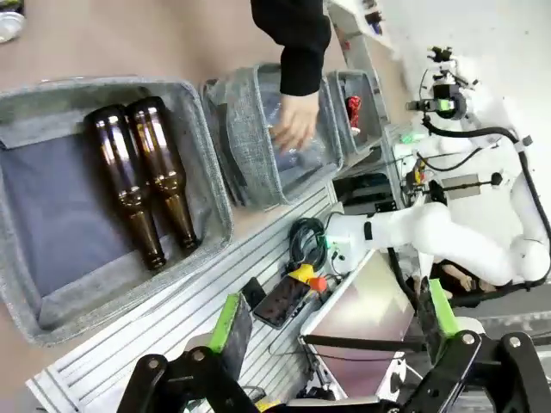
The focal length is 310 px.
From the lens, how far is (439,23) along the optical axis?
2.46m

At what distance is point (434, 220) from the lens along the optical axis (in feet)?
2.58

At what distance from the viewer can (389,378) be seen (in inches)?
43.82

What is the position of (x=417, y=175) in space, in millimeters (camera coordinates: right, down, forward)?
(1029, -260, 2090)

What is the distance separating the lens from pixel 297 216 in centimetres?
90.7

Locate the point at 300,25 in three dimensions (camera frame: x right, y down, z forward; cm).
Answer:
(3.3, -24.9, 36.7)

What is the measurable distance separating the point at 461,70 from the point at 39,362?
2.17m

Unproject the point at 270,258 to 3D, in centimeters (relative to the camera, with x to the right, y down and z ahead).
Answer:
(-1.2, 12.2, 79.5)

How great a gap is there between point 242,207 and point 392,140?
1.62 m

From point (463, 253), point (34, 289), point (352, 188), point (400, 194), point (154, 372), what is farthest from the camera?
point (352, 188)

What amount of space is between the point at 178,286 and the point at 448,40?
3317 mm

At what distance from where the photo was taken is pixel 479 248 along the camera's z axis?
0.73m

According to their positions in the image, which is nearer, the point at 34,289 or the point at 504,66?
the point at 34,289

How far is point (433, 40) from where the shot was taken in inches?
101.01

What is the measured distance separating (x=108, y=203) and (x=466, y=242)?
829 millimetres

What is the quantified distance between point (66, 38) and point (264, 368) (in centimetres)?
79.0

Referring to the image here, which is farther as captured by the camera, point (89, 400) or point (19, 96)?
point (89, 400)

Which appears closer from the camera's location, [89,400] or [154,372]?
[154,372]

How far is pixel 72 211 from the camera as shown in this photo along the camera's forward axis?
0.30 m

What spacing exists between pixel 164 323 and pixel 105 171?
0.34 meters

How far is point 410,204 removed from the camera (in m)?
1.97

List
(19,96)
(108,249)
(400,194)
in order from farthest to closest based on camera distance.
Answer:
(400,194) > (108,249) > (19,96)

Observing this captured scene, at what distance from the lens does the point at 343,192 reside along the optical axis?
7.317 ft
